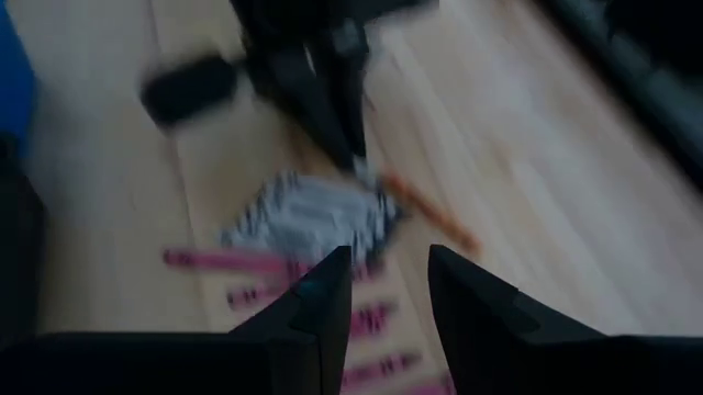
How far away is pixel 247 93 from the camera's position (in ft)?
0.881

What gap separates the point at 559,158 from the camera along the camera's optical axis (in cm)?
29.3

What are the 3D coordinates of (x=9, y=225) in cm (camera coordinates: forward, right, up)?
(15.3, -15.0, -1.1)

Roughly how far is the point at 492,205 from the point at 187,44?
267 millimetres

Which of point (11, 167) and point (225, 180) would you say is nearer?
point (11, 167)

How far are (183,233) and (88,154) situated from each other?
8.5 centimetres

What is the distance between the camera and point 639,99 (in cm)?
32.7

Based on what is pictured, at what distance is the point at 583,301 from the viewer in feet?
0.765

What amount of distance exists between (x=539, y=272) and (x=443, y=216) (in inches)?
2.91

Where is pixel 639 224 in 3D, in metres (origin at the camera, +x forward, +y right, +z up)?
(0.274, 0.220, -0.020)

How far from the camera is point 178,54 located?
27.5 centimetres

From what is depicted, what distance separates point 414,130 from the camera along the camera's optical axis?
0.918 ft

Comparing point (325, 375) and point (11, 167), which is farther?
point (11, 167)

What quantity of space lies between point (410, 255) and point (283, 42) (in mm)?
145

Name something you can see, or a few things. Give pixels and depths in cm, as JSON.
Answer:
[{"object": "grey crayons", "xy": [313, 221], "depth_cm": 22.0}]

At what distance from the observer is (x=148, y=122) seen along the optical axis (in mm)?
243

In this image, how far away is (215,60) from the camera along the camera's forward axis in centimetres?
16.4

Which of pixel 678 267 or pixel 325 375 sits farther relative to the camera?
pixel 678 267
